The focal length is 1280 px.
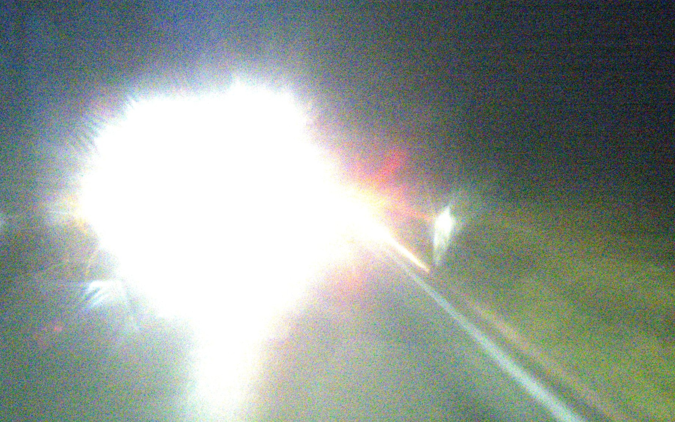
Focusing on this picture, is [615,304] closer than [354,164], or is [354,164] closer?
[615,304]

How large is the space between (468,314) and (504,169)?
37.1 metres

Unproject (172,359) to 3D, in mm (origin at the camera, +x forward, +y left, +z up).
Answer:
(11517, 1485, -1322)

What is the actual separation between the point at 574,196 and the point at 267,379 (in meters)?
22.9

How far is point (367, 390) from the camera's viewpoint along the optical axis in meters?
9.90

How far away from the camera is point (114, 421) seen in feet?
27.8

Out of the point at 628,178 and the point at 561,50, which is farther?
the point at 561,50

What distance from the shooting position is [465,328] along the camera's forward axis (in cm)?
1461

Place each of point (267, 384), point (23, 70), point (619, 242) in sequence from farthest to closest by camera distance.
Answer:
point (23, 70) > point (619, 242) > point (267, 384)

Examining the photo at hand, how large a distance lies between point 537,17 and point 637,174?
41.9 ft

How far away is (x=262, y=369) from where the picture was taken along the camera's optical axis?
438 inches

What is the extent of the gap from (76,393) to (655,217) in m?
21.4

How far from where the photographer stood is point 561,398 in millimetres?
9461

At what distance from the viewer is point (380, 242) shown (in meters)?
28.4

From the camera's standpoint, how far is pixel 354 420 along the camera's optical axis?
27.2 feet

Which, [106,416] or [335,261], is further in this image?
[335,261]

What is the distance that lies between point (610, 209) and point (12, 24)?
85.7 ft

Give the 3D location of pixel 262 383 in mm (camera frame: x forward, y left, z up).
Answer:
(10058, 590, -1342)

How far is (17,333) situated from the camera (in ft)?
45.0

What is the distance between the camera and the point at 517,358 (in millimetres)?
12012

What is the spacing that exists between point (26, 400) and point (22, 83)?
39.8m

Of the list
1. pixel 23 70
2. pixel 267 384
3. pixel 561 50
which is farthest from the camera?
pixel 23 70

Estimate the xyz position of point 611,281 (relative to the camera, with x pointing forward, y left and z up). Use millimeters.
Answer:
(17381, -3714, -940)
